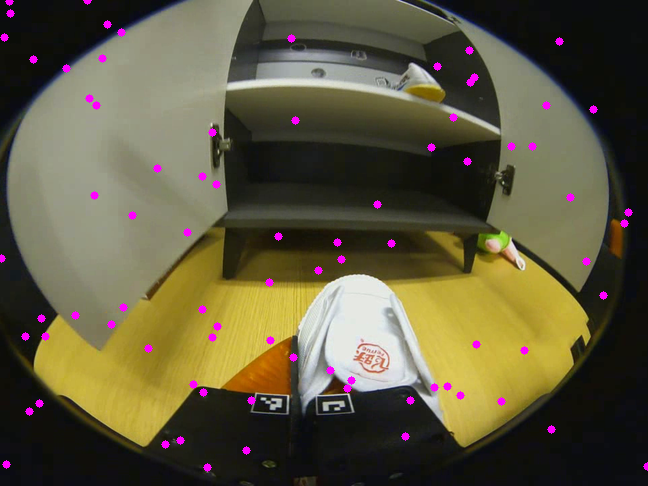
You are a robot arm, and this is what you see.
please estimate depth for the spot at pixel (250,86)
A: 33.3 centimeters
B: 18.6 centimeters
B
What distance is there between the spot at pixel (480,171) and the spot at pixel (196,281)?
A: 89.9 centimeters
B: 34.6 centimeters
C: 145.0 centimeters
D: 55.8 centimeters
D
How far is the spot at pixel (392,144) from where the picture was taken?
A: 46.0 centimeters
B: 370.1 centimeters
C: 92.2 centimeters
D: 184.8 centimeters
A
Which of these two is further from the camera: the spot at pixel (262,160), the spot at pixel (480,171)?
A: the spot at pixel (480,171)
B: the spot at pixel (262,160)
B
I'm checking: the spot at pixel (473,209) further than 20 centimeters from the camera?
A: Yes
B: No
A
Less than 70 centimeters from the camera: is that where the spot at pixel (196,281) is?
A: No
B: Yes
B
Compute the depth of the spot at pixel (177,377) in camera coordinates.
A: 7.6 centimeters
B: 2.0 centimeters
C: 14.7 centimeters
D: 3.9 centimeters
C
